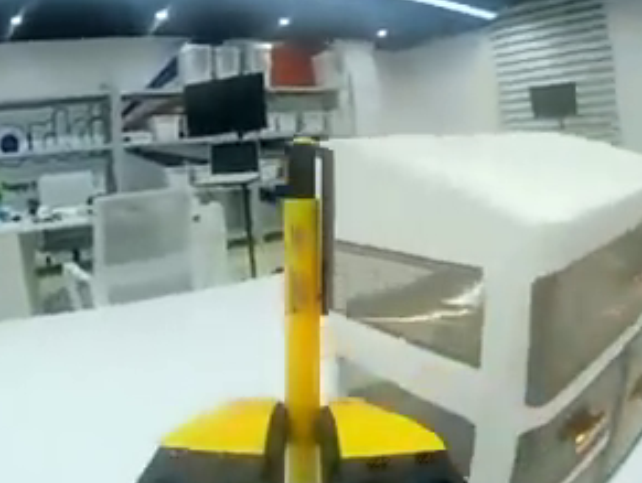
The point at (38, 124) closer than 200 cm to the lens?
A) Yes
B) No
B)
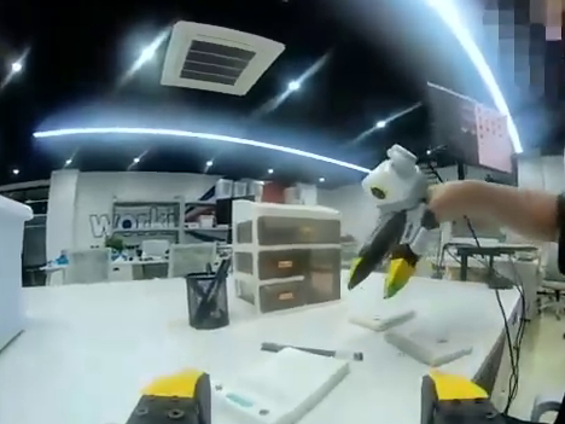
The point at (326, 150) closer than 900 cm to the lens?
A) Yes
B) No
A)
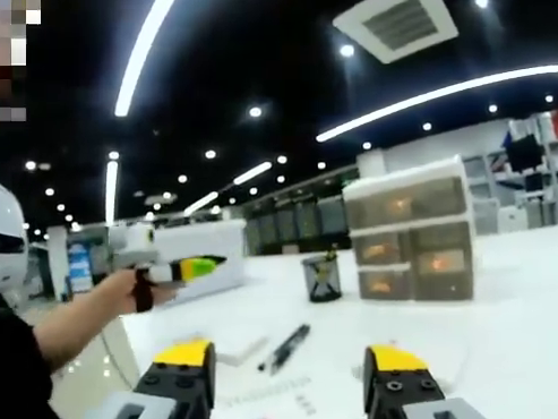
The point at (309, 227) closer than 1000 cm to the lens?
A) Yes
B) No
A)
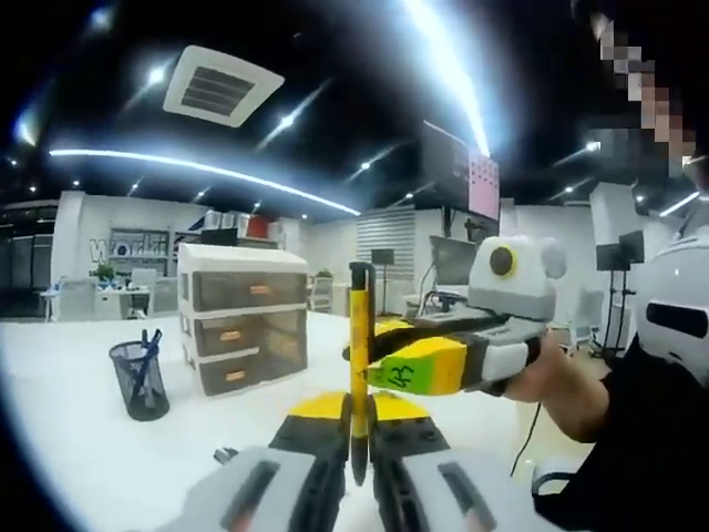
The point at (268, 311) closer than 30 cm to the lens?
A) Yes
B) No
B)
